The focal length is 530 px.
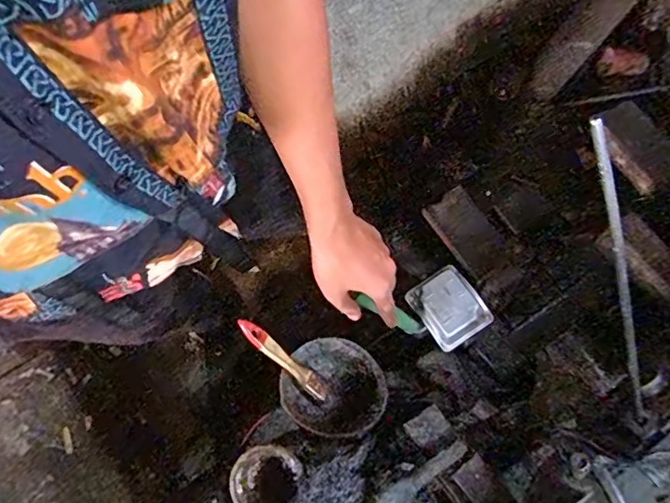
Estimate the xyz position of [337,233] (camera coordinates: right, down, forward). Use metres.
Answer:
(0.002, -0.016, 0.488)

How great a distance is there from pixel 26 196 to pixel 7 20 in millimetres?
91

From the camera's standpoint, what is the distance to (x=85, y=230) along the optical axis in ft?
1.08

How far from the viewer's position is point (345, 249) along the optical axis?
1.637ft

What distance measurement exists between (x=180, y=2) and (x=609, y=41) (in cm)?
147.7

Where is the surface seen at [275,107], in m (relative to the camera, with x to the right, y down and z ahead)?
(-0.047, -0.114, 0.419)

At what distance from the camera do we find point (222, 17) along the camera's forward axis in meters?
0.33

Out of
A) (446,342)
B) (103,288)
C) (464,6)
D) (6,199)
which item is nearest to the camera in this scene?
(6,199)

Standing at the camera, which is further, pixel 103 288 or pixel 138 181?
pixel 103 288

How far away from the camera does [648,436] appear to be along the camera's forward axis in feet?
1.56

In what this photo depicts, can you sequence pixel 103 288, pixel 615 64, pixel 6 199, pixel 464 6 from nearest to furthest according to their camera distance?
pixel 6 199, pixel 103 288, pixel 464 6, pixel 615 64

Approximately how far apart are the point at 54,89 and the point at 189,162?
0.10m

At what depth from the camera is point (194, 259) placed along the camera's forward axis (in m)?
0.53

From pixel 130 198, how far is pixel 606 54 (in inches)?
57.69

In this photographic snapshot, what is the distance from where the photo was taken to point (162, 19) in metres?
0.28

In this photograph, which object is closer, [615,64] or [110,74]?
[110,74]

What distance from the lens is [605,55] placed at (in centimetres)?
142.5

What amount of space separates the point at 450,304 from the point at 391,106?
2.709ft

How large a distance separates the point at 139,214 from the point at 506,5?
1.18 m

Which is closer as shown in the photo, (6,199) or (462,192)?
(6,199)

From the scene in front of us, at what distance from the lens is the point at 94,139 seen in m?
0.29

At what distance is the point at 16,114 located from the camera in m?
0.24

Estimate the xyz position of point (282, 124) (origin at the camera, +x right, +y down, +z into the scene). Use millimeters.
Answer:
(-43, -102, 428)
